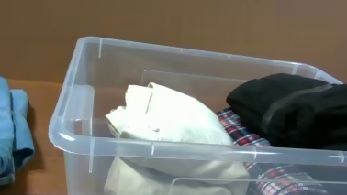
Q1. What distance is point (222, 0) from the camera at? I need it in cm.
A1. 56.2 centimetres.

Q2. Of the two, point (273, 140) and point (278, 36), which one is farther back?
A2. Point (278, 36).

Q3. What's the range from the camera to point (36, 101)? I need it in cm.
A3. 50.2 centimetres.

Q4. Tell me how much more distant point (31, 27) is than point (153, 132). I need it in cm.
A4. 19.1 centimetres.

Q5. Find the depth of point (31, 70). I need it in cm.
A5. 55.9 centimetres.

Q6. What distance is there between point (222, 0) and point (278, 36)? I need it in cm.
A6. 14.3 centimetres.

